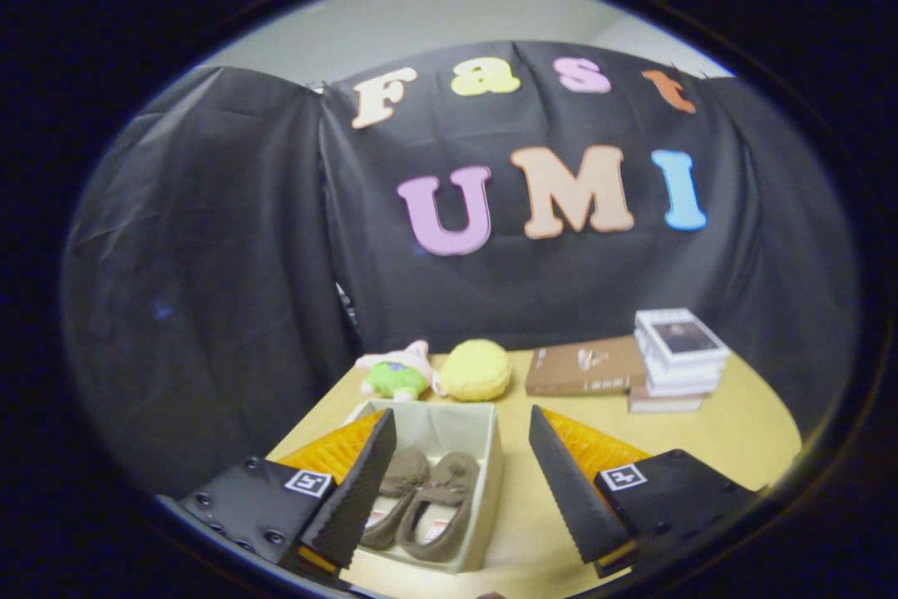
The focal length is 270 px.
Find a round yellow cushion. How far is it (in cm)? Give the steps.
Location: (476, 373)
Edge pixels: (441, 370), (510, 370)
Size in pixels = 510 - 441 = 69 px
Real size ≈ 15.0 cm
Depth = focal length * real size / size in pixels = 270 * 15.0 / 69 = 58.7 cm
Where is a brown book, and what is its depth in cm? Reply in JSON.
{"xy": [597, 367], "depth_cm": 53.1}
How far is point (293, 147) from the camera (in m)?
0.68
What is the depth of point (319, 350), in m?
0.83
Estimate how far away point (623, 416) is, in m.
0.43
